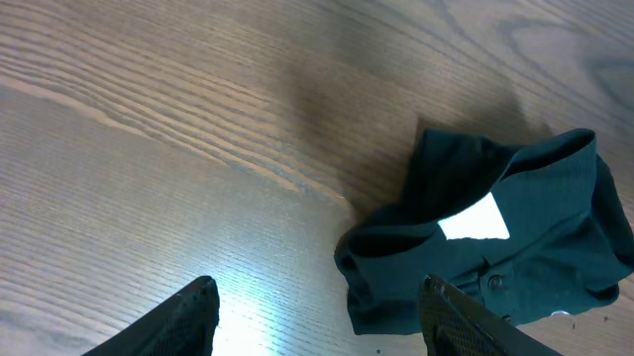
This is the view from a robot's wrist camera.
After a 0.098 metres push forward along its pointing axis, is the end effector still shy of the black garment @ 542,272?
Yes
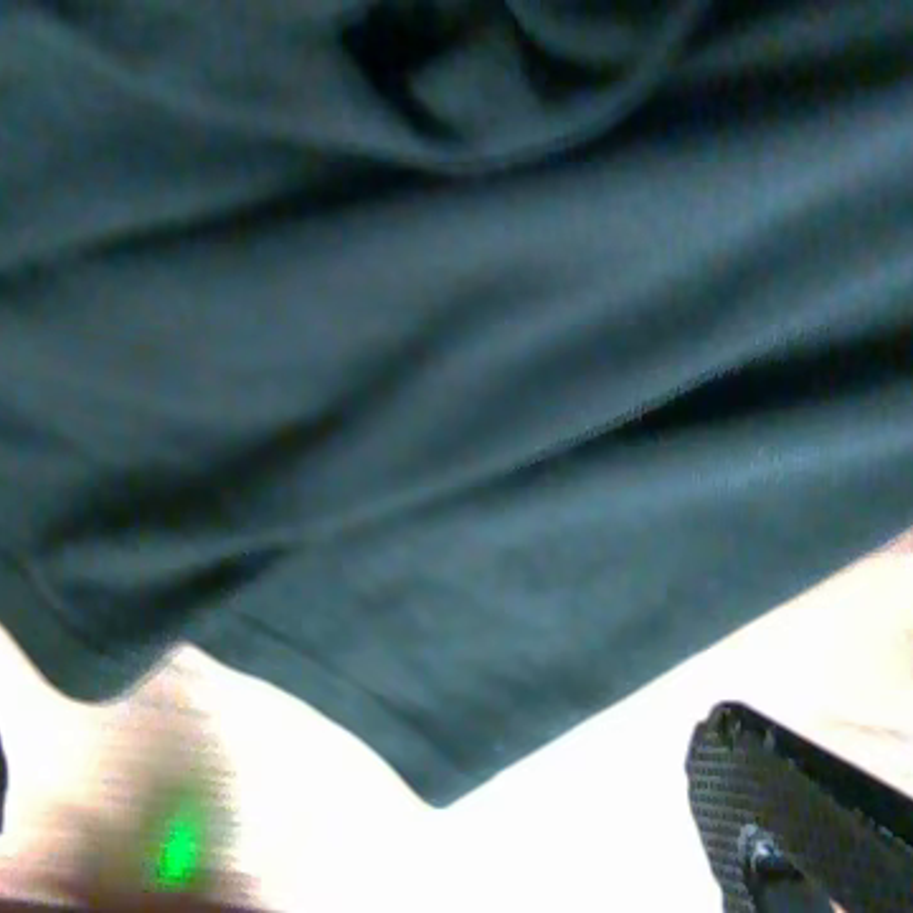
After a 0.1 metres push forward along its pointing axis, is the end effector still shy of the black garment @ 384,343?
Yes
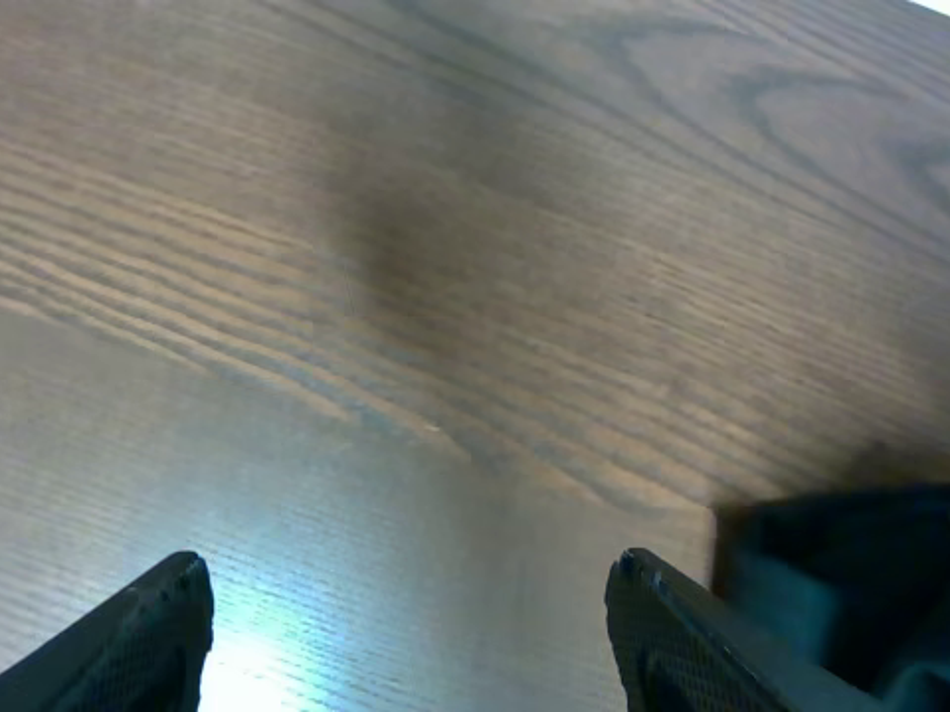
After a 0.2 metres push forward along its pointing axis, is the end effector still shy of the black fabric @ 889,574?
No
